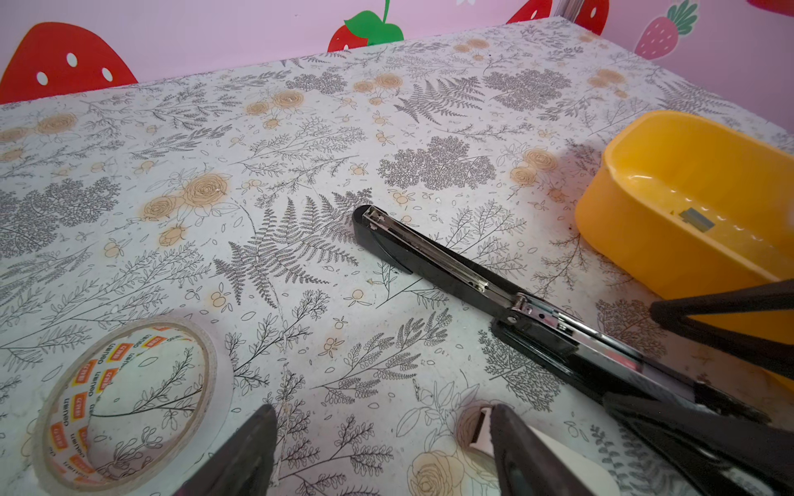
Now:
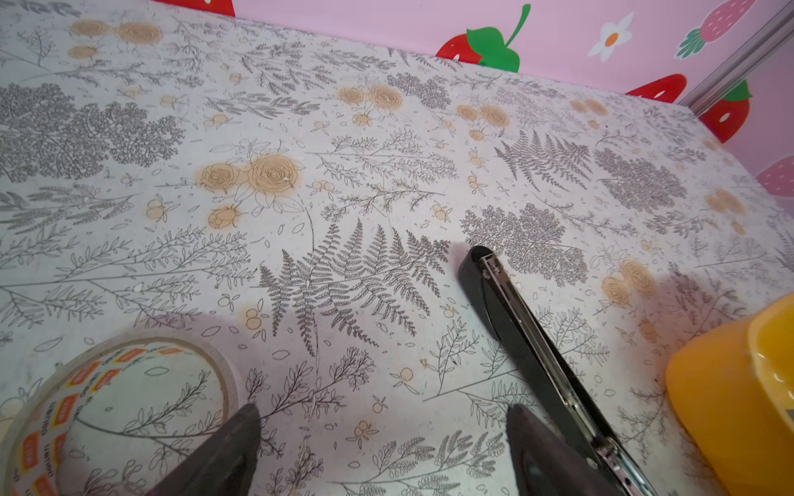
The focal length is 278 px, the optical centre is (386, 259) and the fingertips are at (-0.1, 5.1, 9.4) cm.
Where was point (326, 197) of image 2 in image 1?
[256, 192]
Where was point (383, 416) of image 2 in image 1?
[345, 329]
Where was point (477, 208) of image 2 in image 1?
[389, 155]
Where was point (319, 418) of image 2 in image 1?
[292, 348]
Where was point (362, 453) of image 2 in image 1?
[334, 360]
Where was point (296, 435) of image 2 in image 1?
[276, 366]
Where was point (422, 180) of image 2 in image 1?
[336, 151]
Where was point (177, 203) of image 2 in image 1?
[128, 239]
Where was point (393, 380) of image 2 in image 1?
[348, 302]
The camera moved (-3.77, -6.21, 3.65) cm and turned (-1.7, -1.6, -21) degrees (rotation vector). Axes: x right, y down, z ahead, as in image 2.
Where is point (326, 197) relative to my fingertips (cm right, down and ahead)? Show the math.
Match in image 1: (256, 192)
Lens distortion: small
Without the rotation = (256, 192) rotated by (1.7, 1.6, 21) degrees = (298, 143)
Parallax in y = 143 − 197 = -54 px
Pixels from centre = 143 − 259 = -116 px
Depth = (focal length × move down − pixels from centre × move ahead) ÷ parallax = (278 × (-6.21) − (-116) × 3.65) ÷ (-54) = (-1726.38 − (-423.4)) ÷ (-54) = -1302.98 ÷ (-54) = 24.1 cm
Right of the camera ≈ -5.2 cm
Down from the camera ≈ -5.0 cm
Offset = (right, down, depth) − fingertips = (-5.2, -5.0, 24.1) − (-0.1, 5.1, 9.4) = (-5.1, -10.1, 14.7) cm
Between the fingers? no
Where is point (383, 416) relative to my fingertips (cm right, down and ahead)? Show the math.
Match in image 1: (345, 329)
Lens distortion: small
Without the rotation = (345, 329) rotated by (1.7, 1.6, 21) degrees = (332, 302)
Parallax in y = 302 − 416 = -114 px
Pixels from centre = 302 − 259 = 43 px
Depth = (focal length × move down − pixels from centre × move ahead) ÷ parallax = (278 × (-6.21) − 43 × 3.65) ÷ (-114) = (-1726.38 − 156.95) ÷ (-114) = -1883.33 ÷ (-114) = 16.5 cm
Right of the camera ≈ -0.1 cm
Down from the camera ≈ 8.7 cm
Offset = (right, down, depth) − fingertips = (-0.1, 8.7, 16.5) − (-0.1, 5.1, 9.4) = (0.0, 3.6, 7.1) cm
Between the fingers? no
